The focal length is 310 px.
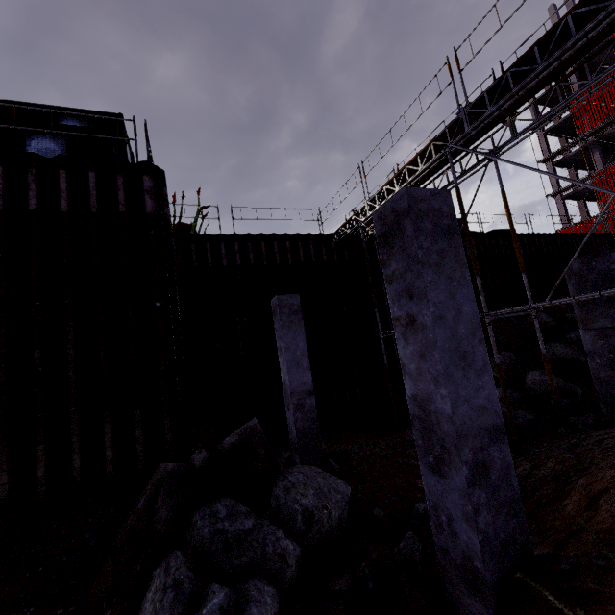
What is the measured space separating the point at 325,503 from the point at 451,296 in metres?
3.63

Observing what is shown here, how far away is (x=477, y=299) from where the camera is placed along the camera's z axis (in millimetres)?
15188

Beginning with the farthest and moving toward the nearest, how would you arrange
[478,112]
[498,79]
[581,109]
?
[581,109] → [478,112] → [498,79]

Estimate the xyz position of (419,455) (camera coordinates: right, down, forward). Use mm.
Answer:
(1181, 1566, 3244)

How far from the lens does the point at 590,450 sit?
492cm

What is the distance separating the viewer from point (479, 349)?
3033 millimetres

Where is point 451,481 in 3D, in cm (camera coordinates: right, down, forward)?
(134, 162, 286)

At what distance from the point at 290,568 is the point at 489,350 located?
1179cm

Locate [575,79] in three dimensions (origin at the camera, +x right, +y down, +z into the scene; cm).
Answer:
(2766, -2359, 3178)

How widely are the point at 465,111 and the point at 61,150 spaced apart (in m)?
10.4

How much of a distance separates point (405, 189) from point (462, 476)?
2726 mm

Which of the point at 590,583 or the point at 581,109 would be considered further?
the point at 581,109

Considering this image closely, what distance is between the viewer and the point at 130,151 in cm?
1324

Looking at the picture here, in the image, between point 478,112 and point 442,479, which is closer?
point 442,479

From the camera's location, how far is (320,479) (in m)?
5.14

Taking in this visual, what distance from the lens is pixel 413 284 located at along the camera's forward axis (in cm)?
309

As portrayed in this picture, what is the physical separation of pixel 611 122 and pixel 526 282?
35779 mm

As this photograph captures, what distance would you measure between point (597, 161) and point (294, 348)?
133 feet

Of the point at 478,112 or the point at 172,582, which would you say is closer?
the point at 172,582

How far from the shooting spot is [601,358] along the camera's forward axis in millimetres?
6762

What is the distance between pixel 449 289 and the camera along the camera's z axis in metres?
3.04

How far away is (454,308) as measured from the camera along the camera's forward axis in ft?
9.89

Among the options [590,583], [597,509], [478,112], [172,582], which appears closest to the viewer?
[590,583]
